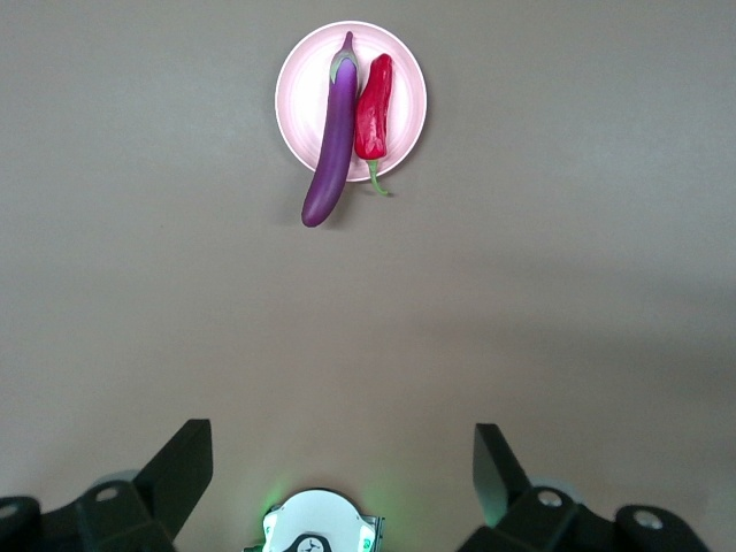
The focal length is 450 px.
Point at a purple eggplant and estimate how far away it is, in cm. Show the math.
Location: (330, 175)
Opposite edges: (319, 223), (353, 49)
Size in pixels = √((353 - 319)² + (223 - 49)²) = 177 px
Actual size ≈ 22.6 cm
Distance from the camera = focal length × actual size / size in pixels = 450 × 22.6 / 177 = 57.5 cm
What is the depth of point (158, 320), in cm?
68.6
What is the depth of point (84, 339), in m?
0.700
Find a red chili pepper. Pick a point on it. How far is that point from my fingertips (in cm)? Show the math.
Where the fingertips would meet: pixel (343, 449), depth ≈ 16.4 cm
Red chili pepper: pixel (372, 112), depth ≈ 56.0 cm
Forward = object depth - fingertip depth = 56.0 - 16.4 = 39.6 cm
Right of the fingertips ≈ 1.1 cm
Down from the fingertips ≈ -27.5 cm
Straight-line distance = √(forward² + right² + down²) = √(39.6² + 1.1² + (-27.5)²) = 48.2 cm
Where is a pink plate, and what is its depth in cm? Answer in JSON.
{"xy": [303, 83], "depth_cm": 58.9}
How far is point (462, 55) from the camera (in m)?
0.581
